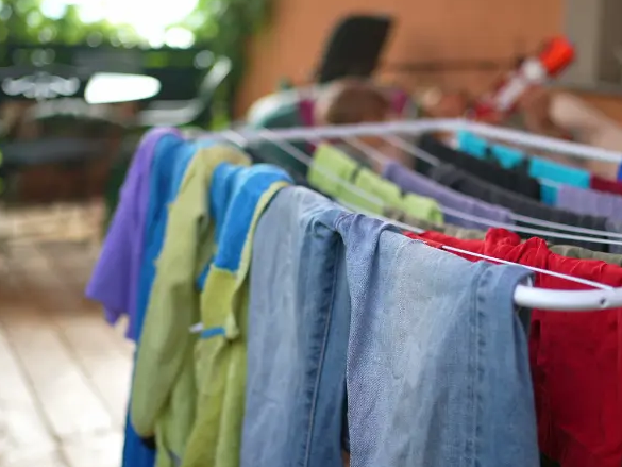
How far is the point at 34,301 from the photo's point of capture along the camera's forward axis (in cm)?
447

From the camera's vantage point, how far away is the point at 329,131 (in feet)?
7.69

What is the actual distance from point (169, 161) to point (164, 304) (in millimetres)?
366

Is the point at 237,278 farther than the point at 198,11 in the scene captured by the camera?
No

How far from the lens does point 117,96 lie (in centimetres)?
509

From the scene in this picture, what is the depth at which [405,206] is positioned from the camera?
5.70 feet

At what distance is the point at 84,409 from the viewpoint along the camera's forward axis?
3244mm

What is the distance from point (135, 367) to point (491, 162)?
860 mm

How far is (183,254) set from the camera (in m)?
1.83

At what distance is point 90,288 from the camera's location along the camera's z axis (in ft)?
7.07

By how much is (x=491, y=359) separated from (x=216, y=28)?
6.67 m

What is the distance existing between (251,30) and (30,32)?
1.63 m

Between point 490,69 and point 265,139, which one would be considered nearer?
point 265,139

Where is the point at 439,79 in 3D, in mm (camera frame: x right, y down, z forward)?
(726, -871, 5317)

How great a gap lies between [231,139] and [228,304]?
0.68 metres

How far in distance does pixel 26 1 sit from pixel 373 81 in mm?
2884

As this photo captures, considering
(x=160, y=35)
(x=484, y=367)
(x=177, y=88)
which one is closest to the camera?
(x=484, y=367)

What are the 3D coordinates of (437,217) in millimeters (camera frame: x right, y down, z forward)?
(227, -29, 1689)

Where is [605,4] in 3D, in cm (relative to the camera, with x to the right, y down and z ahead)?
(125, -97, 395)

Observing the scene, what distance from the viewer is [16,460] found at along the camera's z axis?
285 cm

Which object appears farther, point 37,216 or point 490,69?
point 37,216

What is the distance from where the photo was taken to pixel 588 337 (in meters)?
1.09

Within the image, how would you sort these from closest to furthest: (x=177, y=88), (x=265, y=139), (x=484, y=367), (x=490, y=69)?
1. (x=484, y=367)
2. (x=265, y=139)
3. (x=490, y=69)
4. (x=177, y=88)
